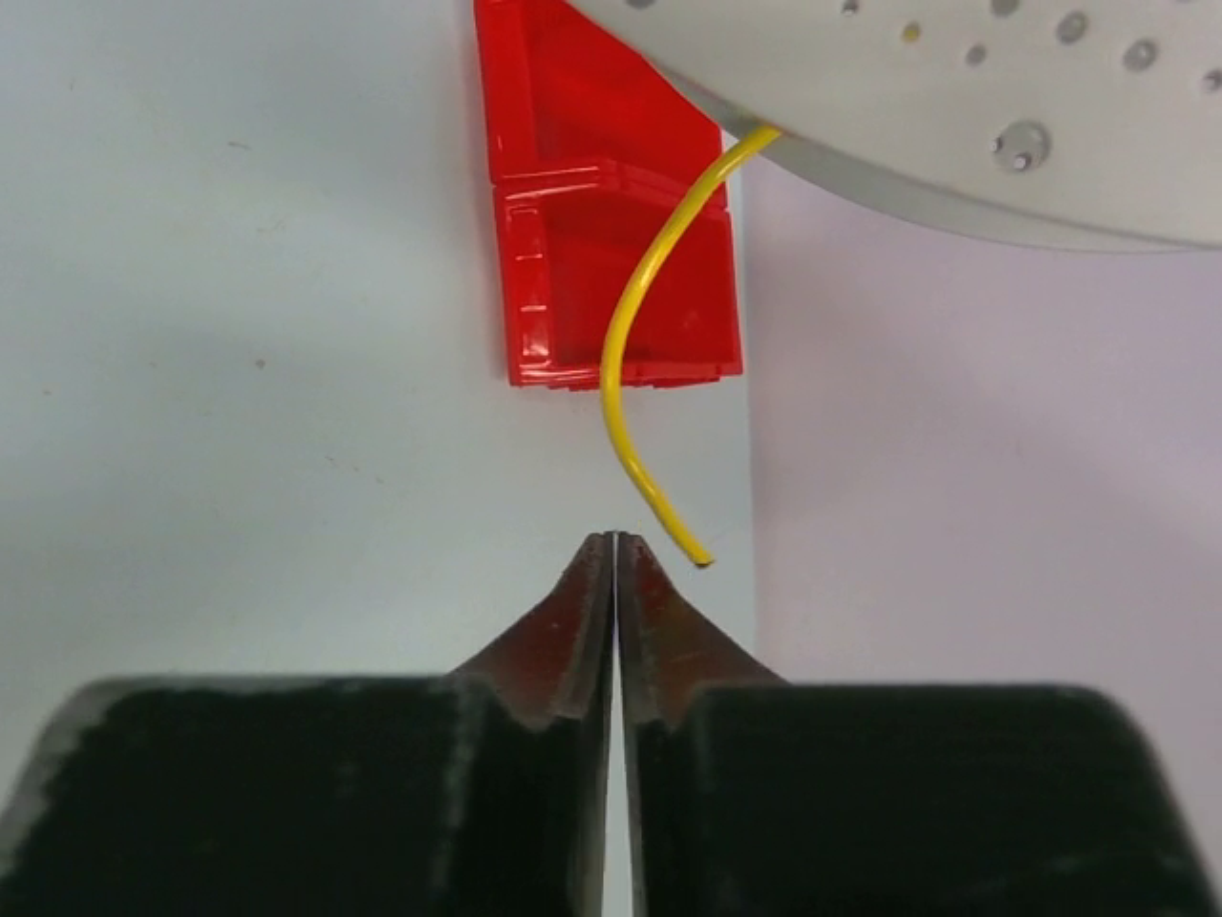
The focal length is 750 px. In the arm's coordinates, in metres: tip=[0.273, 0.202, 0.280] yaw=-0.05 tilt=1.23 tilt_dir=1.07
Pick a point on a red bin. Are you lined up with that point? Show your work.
Red bin: at (604, 213)
Where the gripper would land if lowered straight down: (138, 551)
Offset right in the picture ~ 0.234 m
Offset up in the picture ~ 0.218 m
Picture right, in the arm's axes = (cos(yaw), sin(yaw)) = (cos(-0.05), sin(-0.05)) = (0.999, -0.050)
Picture up, in the arm's axes = (-sin(yaw), cos(yaw)) = (0.050, 0.999)
Move = offset right * picture right + offset up * picture up = 0.234 * (0.999, -0.050) + 0.218 * (0.050, 0.999) = (0.245, 0.206) m
Goal = tip + move = (0.273, 0.202) + (0.245, 0.206) = (0.518, 0.408) m
Distance to move = sqrt(0.245**2 + 0.206**2) = 0.320 m
Lined up (within 0.02 m)? 0.320 >= 0.02, so no
